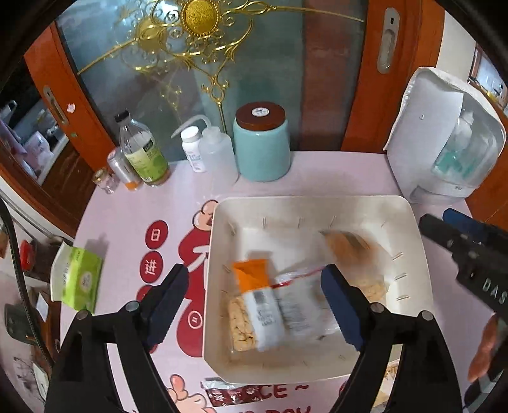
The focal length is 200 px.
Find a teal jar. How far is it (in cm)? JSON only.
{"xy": [262, 149], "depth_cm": 32.2}
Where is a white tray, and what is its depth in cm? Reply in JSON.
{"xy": [311, 200], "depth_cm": 27.2}
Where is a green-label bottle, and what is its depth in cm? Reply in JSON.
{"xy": [143, 152], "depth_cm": 33.3}
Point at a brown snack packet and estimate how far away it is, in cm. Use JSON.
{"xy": [349, 248], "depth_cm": 26.2}
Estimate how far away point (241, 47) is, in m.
0.254
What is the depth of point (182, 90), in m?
0.334
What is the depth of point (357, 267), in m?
0.246
